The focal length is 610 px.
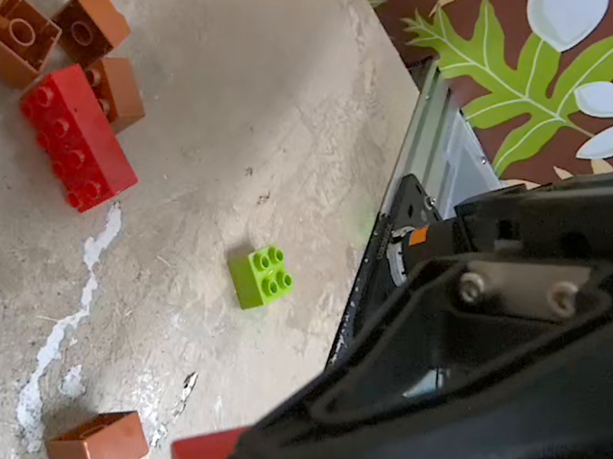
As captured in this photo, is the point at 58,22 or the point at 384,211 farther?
the point at 384,211

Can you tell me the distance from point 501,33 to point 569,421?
27.09 inches

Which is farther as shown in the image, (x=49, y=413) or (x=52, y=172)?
(x=52, y=172)

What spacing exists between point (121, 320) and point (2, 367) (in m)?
0.068

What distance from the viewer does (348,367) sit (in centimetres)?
12.0

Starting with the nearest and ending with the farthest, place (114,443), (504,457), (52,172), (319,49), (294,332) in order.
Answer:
(504,457) → (114,443) → (52,172) → (294,332) → (319,49)

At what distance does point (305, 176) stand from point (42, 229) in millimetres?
237

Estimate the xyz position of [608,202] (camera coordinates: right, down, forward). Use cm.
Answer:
(6.2, -0.5, 13.6)

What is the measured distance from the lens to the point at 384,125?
0.618 meters

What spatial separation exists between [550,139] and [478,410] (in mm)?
748

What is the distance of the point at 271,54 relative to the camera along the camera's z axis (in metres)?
0.492

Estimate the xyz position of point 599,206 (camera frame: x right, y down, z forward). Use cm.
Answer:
(6.1, -0.5, 13.8)

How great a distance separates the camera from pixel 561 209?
0.478 ft

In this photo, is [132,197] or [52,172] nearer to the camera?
[52,172]

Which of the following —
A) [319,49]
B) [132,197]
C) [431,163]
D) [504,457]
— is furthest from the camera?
[431,163]

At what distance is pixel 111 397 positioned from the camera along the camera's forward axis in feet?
0.987

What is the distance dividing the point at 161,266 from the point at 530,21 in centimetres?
53.4

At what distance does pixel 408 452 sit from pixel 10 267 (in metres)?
0.240

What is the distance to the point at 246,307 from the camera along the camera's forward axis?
39.3 cm

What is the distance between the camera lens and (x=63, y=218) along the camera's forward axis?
303 mm

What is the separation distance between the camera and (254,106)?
1.502ft

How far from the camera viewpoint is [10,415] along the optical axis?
258 millimetres

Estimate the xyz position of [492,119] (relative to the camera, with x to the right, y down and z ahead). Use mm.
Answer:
(227, -130, 792)
